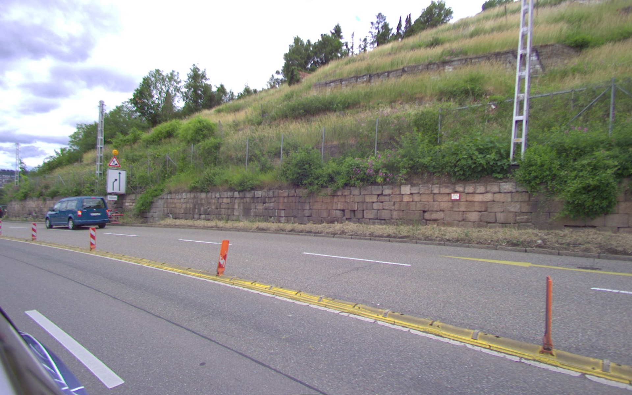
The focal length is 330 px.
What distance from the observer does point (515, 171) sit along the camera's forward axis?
9.32 m

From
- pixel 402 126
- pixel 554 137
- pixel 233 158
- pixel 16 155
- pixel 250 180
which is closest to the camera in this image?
pixel 554 137

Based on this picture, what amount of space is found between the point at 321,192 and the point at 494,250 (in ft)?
21.4

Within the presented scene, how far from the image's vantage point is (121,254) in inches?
384

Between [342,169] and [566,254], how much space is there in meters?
7.59

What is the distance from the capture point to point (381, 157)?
11948mm

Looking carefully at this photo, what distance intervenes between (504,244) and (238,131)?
66.2 ft

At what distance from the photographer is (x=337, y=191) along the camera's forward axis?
1271 centimetres

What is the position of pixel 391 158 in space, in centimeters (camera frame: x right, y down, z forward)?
(286, -130, 1171)

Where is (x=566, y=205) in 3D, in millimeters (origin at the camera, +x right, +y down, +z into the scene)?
(6545, 233, 8414)

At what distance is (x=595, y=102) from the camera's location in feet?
37.7

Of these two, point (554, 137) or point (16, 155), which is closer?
point (554, 137)

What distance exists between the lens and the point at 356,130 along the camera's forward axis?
13.7 m

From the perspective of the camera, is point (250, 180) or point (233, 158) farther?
point (233, 158)

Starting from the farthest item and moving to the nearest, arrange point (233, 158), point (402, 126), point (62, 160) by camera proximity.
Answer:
1. point (62, 160)
2. point (233, 158)
3. point (402, 126)

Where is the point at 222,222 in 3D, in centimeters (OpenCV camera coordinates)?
(-452, 130, 1677)

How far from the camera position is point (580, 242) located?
786 cm

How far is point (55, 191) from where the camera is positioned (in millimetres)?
26167

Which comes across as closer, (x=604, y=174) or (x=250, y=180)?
(x=604, y=174)

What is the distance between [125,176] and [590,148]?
2451 centimetres

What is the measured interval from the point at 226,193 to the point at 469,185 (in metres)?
11.4

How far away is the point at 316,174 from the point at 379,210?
309 cm

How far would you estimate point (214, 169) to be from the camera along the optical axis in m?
17.9
